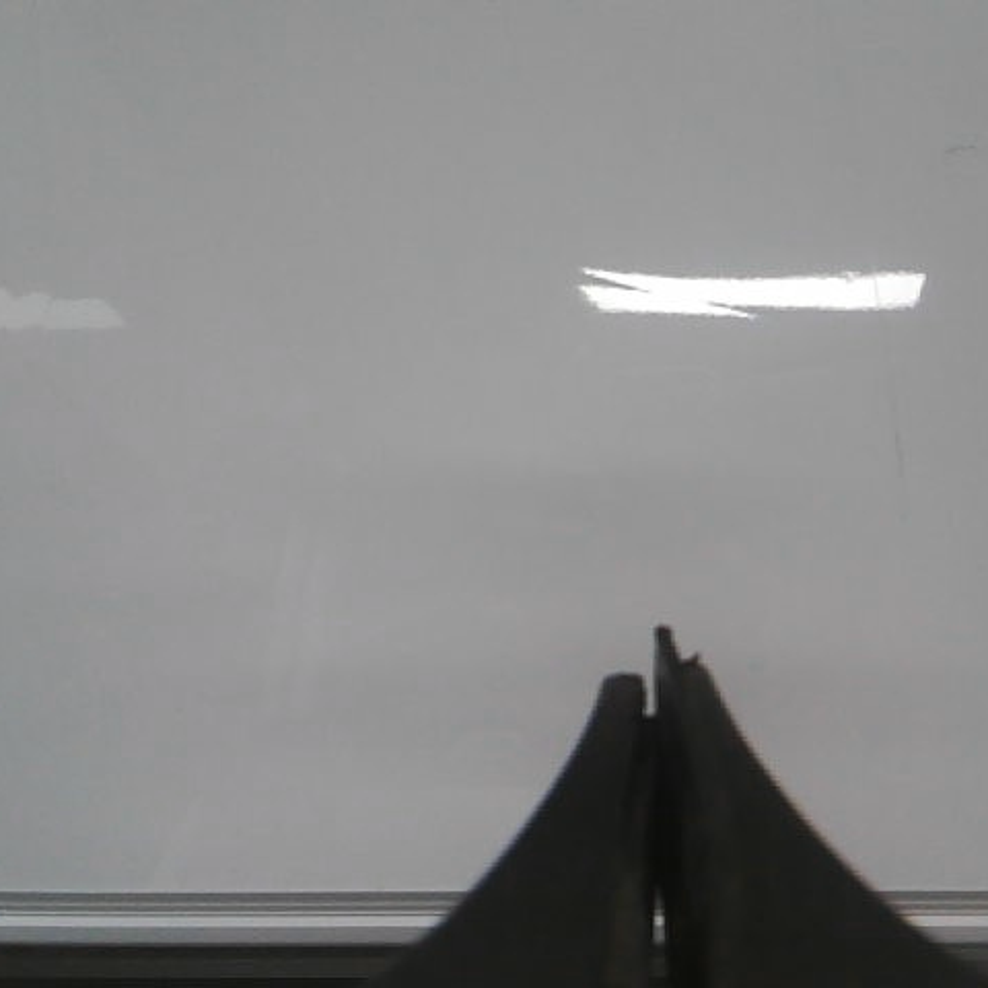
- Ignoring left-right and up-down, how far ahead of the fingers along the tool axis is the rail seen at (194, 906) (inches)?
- Moving straight along its axis, the tool tip reaches the level of the rail seen at (194, 906) after 7.2 in.
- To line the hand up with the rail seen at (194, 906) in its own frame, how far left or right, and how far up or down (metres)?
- The sideways and vertical offset from the gripper's axis to the rail seen at (194, 906) is 0.161 m left and 0.197 m down.
